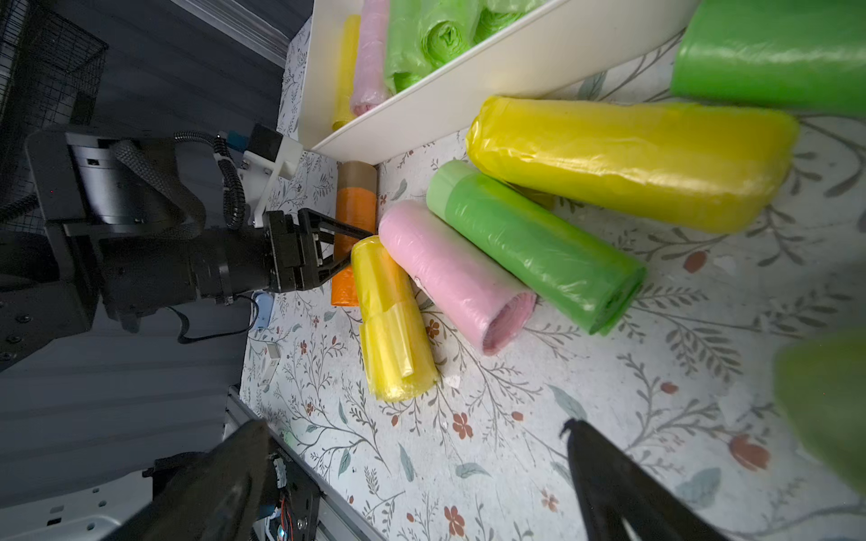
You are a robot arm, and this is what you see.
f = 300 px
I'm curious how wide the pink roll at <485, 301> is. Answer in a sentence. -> A grasp on the pink roll at <485, 301> requires a jaw opening of about 4.6 cm.
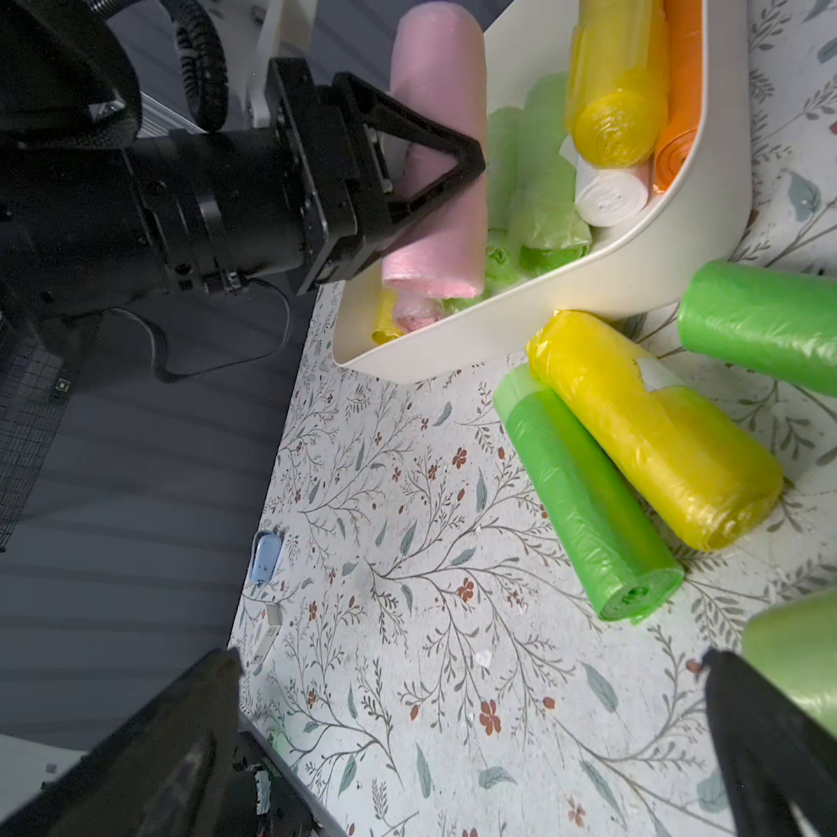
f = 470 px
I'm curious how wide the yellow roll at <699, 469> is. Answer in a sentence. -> A grasp on the yellow roll at <699, 469> requires a jaw opening of about 4.6 cm.
